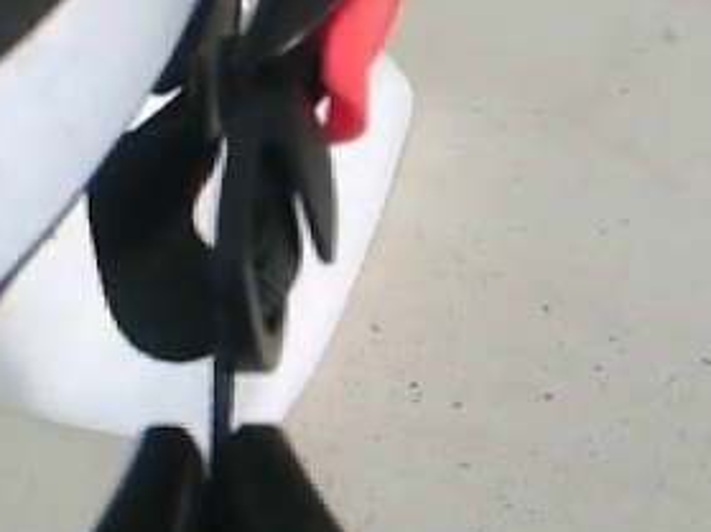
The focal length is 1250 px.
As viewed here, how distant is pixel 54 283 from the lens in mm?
307

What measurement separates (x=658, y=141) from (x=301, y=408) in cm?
12.3

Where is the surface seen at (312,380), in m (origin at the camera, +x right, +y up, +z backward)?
(-0.013, -0.033, -0.366)

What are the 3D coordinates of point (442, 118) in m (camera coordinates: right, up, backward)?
(0.025, 0.042, -0.363)

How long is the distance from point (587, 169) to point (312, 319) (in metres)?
0.088

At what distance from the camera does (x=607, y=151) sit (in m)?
0.350

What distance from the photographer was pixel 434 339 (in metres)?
0.358

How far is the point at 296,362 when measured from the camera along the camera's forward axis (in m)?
0.367

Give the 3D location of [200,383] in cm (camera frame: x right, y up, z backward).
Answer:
(-4.0, -3.1, -32.7)

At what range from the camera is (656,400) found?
341mm

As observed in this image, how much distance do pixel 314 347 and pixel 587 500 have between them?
0.276 feet

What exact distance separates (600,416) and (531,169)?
0.226 feet

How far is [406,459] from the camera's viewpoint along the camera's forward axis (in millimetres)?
356

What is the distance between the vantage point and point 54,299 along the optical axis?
12.22 inches

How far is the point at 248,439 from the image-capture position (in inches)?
4.55

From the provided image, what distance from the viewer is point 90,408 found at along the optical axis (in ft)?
1.086

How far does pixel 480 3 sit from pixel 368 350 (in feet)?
0.342
